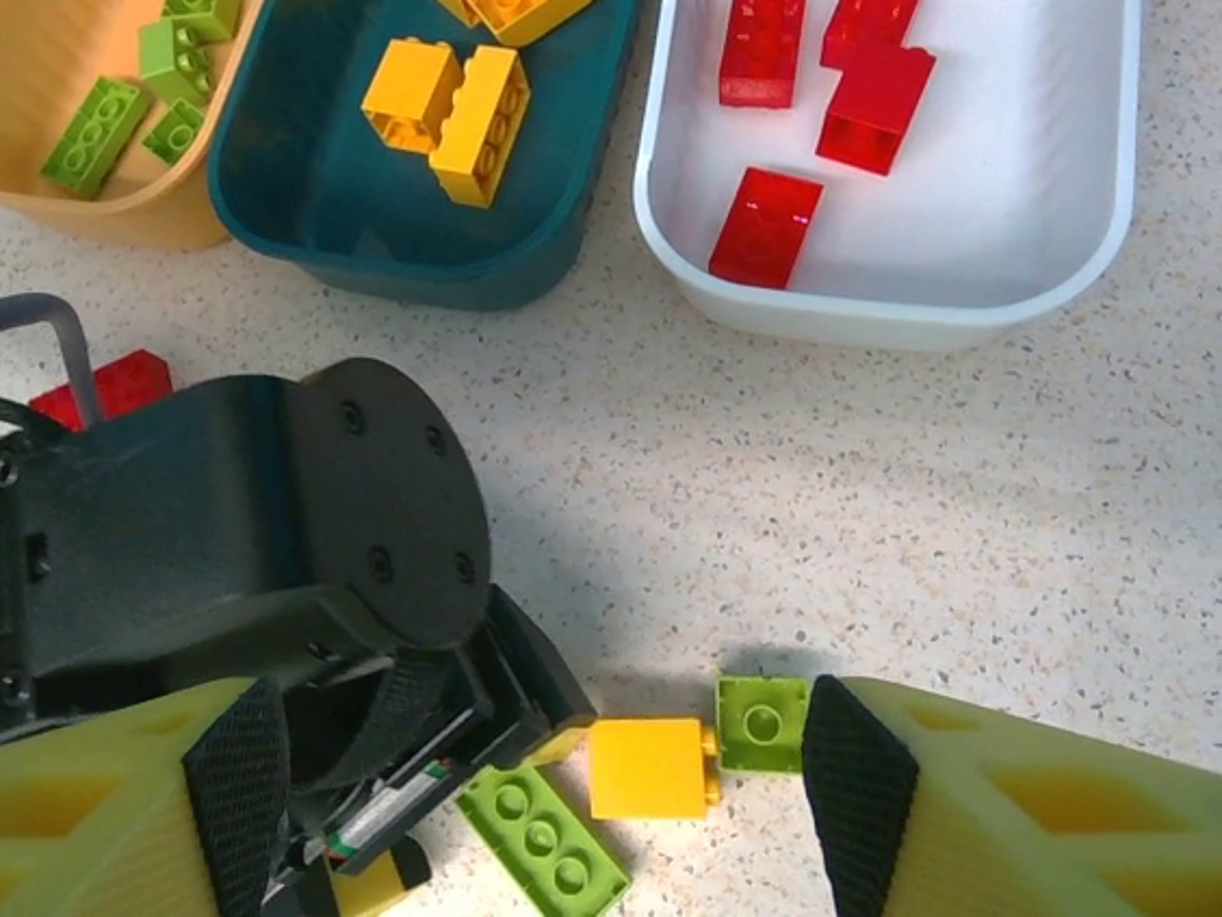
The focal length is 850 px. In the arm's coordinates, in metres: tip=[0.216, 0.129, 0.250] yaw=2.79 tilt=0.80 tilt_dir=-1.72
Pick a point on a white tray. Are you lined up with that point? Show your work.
White tray: at (997, 217)
Where the gripper would land if it went straight down: (672, 696)
Error right in the picture ≈ 0.142 m
Error up in the picture ≈ 0.182 m
Picture right, in the arm's axes = (cos(yaw), sin(yaw)) = (cos(2.79), sin(2.79)) = (-0.939, 0.344)
Picture up, in the arm's axes = (-sin(yaw), cos(yaw)) = (-0.344, -0.939)
Move = error right × picture right + error up × picture up = 0.142 × (-0.939, 0.344) + 0.182 × (-0.344, -0.939) = (-0.196, -0.122) m
Target = tip + move = (0.216, 0.129) + (-0.196, -0.122) = (0.020, 0.007) m
Length of the move = √((-0.196)² + (-0.122)²) = 0.231 m
Lined up (within 0.02 m)? 0.231 ≥ 0.02, so no
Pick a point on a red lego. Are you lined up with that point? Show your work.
Red lego: at (768, 5)
Where the gripper would land if it went straight down: (672, 696)
Error right in the picture ≈ 0.059 m
Error up in the picture ≈ 0.283 m
Picture right, in the arm's axes = (cos(yaw), sin(yaw)) = (cos(2.79), sin(2.79)) = (-0.939, 0.344)
Picture up, in the arm's axes = (-sin(yaw), cos(yaw)) = (-0.344, -0.939)
Move = error right × picture right + error up × picture up = 0.059 × (-0.939, 0.344) + 0.283 × (-0.344, -0.939) = (-0.153, -0.245) m
Target = tip + move = (0.216, 0.129) + (-0.153, -0.245) = (0.063, -0.116) m
Length of the move = √((-0.153)² + (-0.245)²) = 0.289 m
Lined up (within 0.02 m)? 0.289 ≥ 0.02, so no
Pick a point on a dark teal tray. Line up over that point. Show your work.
Dark teal tray: at (308, 189)
Where the gripper would land if it went straight down: (672, 696)
Error right in the picture ≈ -0.159 m
Error up in the picture ≈ 0.233 m
Picture right, in the arm's axes = (cos(yaw), sin(yaw)) = (cos(2.79), sin(2.79)) = (-0.939, 0.344)
Picture up, in the arm's axes = (-sin(yaw), cos(yaw)) = (-0.344, -0.939)
Move = error right × picture right + error up × picture up = -0.159 × (-0.939, 0.344) + 0.233 × (-0.344, -0.939) = (0.069, -0.273) m
Target = tip + move = (0.216, 0.129) + (0.069, -0.273) = (0.285, -0.144) m
Length of the move = √(0.069² + (-0.273)²) = 0.282 m
Lined up already (within 0.02 m)? 0.282 ≥ 0.02, so no
